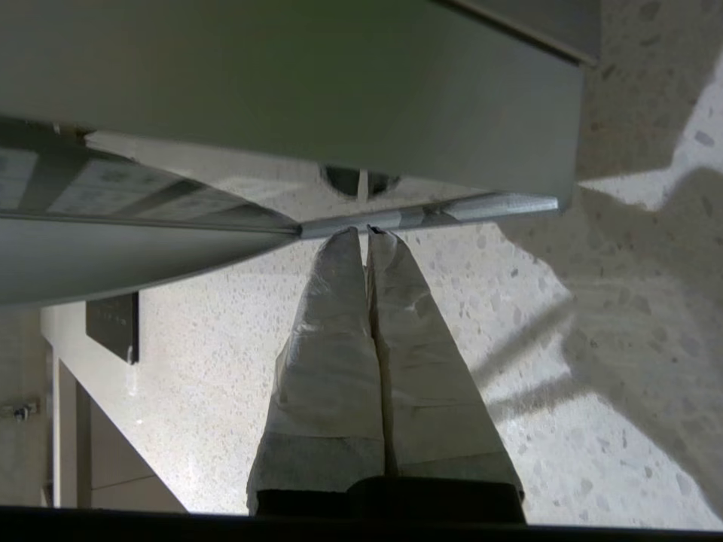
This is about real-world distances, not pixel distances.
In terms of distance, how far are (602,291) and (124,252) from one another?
13.0 cm

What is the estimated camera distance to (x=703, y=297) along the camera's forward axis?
0.113 meters

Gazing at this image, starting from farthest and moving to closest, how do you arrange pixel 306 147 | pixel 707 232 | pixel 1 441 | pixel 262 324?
pixel 1 441
pixel 262 324
pixel 707 232
pixel 306 147

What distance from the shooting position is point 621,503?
12.7 centimetres

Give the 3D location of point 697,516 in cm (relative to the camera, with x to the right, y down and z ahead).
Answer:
(7.5, 5.5, 11.5)

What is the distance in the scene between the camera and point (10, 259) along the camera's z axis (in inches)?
4.58

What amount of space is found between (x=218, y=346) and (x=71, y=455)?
104.4cm

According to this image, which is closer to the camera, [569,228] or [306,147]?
[306,147]

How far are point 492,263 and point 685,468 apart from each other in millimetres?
69

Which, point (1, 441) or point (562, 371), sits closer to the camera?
point (562, 371)

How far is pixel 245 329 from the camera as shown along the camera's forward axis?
0.281m

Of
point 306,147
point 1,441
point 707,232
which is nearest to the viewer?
point 306,147

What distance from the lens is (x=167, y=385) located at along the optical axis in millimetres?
400

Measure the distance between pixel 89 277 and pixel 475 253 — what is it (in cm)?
11.6

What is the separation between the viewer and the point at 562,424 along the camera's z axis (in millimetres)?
138

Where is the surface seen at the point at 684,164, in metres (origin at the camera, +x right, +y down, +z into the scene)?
(0.072, -0.024, 0.115)

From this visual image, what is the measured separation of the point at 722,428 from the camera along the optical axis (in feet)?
0.363

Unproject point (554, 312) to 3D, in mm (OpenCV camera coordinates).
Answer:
(52, 11, 138)

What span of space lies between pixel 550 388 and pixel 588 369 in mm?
13

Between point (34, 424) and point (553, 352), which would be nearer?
point (553, 352)

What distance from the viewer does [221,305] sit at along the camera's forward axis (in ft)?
1.011

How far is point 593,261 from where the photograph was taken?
0.131 metres
